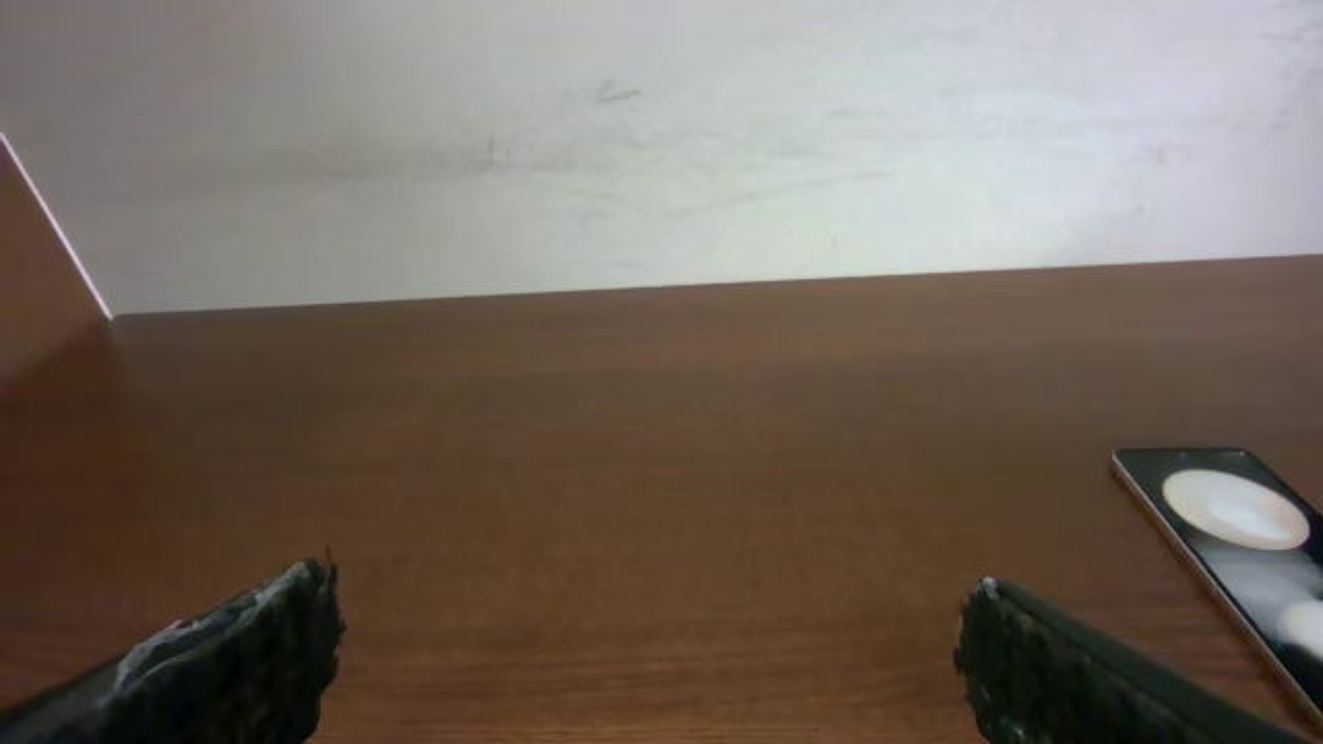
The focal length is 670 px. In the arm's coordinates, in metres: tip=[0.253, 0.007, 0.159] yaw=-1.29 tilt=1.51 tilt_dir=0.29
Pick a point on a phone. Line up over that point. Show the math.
Phone: at (1243, 528)
Spot straight below the gripper: below the picture
Error right in the picture ≈ 0.267 m
Error up in the picture ≈ 0.177 m
Picture right, in the arm's axes = (cos(yaw), sin(yaw)) = (cos(-1.29), sin(-1.29)) = (0.277, -0.961)
Picture up, in the arm's axes = (-sin(yaw), cos(yaw)) = (0.961, 0.277)
Move = error right × picture right + error up × picture up = 0.267 × (0.277, -0.961) + 0.177 × (0.961, 0.277) = (0.244, -0.208) m
New position = tip + move = (0.253, 0.007) + (0.244, -0.208) = (0.497, -0.201) m
Distance to move = √(0.244² + (-0.208)²) = 0.321 m
Lined up already (within 0.02 m)? 0.321 ≥ 0.02, so no
